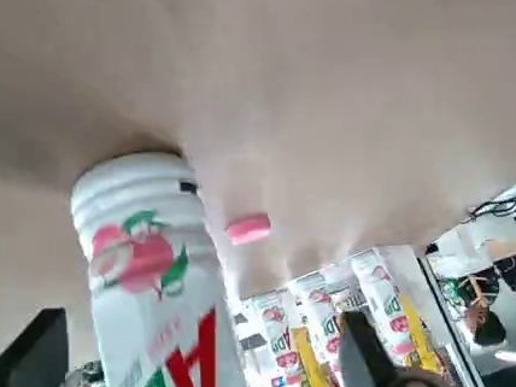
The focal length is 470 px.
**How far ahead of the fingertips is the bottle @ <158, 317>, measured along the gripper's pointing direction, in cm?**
3.6 cm.

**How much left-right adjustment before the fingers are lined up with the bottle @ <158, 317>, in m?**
Left 0.022 m.

